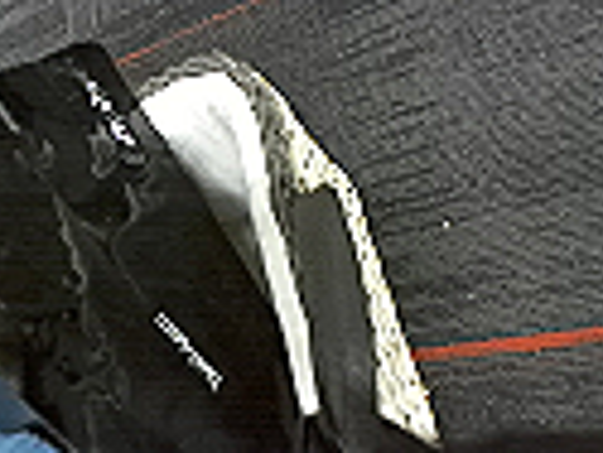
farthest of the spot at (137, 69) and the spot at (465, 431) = the spot at (137, 69)
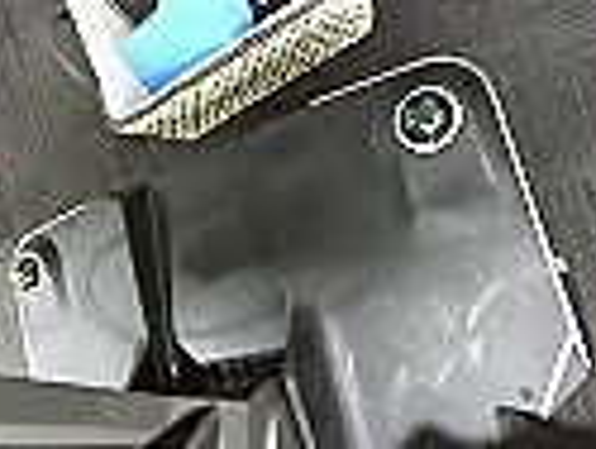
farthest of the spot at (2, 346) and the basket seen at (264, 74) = the spot at (2, 346)
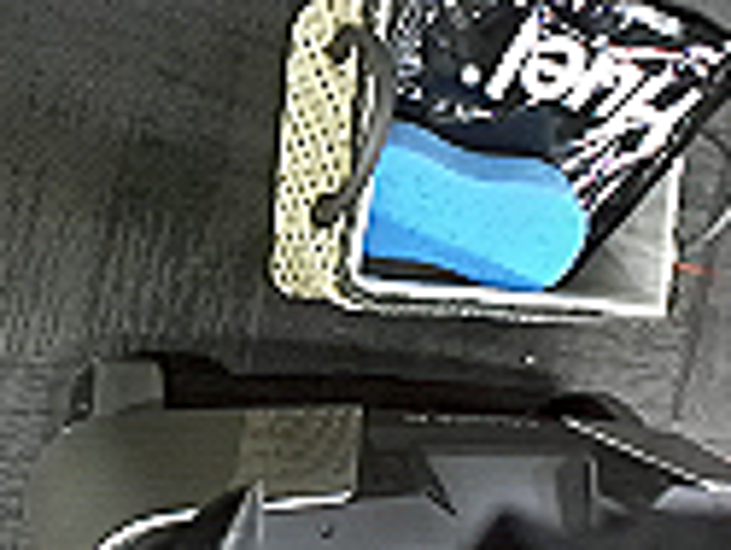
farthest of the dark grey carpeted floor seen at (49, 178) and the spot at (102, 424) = the dark grey carpeted floor seen at (49, 178)
